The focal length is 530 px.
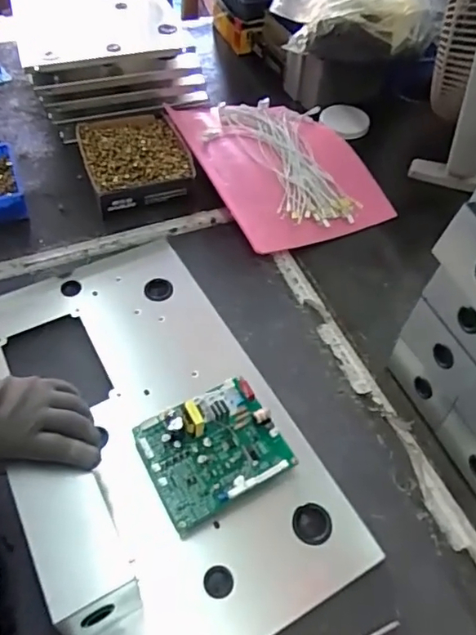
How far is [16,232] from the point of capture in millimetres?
887

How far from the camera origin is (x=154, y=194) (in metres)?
0.881

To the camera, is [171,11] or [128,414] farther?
[171,11]

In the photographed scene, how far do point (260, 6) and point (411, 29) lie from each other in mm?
383

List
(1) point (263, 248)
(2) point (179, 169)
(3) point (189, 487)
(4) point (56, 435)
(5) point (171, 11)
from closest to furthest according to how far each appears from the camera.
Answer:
(4) point (56, 435)
(3) point (189, 487)
(1) point (263, 248)
(2) point (179, 169)
(5) point (171, 11)

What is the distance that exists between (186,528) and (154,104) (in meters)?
0.773

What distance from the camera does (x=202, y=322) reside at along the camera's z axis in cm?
74.5

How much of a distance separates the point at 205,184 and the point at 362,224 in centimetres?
26.8

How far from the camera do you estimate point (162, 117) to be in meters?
0.993

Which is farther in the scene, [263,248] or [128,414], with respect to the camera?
[263,248]

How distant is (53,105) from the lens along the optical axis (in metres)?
0.974

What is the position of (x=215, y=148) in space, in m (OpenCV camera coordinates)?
(-0.039, -0.300, 0.928)

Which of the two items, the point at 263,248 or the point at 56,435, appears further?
the point at 263,248

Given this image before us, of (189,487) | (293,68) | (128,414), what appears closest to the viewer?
(189,487)

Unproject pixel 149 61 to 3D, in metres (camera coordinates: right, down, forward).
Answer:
(-0.165, -0.477, 0.963)

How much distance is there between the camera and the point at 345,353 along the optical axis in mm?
740

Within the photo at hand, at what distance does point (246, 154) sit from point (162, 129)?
7.08 inches

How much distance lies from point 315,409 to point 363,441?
69mm

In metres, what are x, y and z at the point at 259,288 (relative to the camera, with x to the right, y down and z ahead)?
(0.032, -0.044, 0.806)

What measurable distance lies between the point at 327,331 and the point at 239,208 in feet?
0.840

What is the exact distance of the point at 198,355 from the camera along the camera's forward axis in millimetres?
714

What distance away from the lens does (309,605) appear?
1.789ft

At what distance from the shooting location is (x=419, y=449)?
653mm
